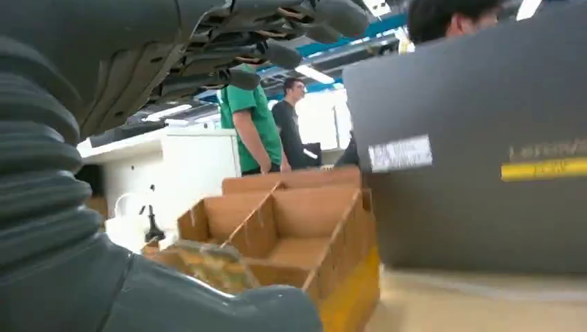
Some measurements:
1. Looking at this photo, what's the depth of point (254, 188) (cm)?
36cm
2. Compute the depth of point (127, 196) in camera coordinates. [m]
0.93m
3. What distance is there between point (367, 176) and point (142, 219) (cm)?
41cm
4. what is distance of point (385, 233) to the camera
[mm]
351mm
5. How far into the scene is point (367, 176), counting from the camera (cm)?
34cm
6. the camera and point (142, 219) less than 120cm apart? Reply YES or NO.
YES
